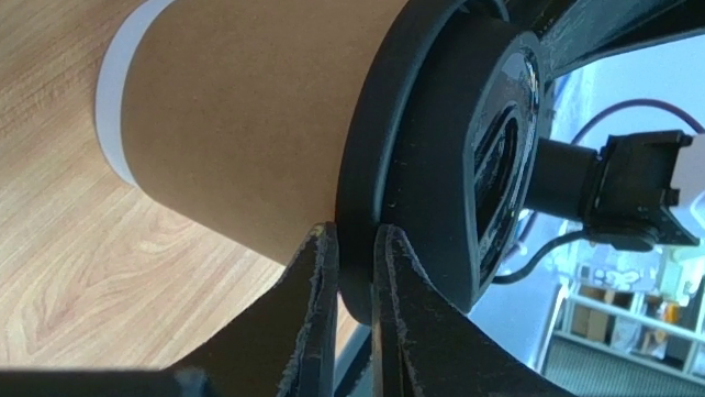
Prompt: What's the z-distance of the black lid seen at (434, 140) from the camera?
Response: 0.146 meters from the camera.

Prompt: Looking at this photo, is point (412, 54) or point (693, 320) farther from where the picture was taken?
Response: Point (693, 320) sits farther back.

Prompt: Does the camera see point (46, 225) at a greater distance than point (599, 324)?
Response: no

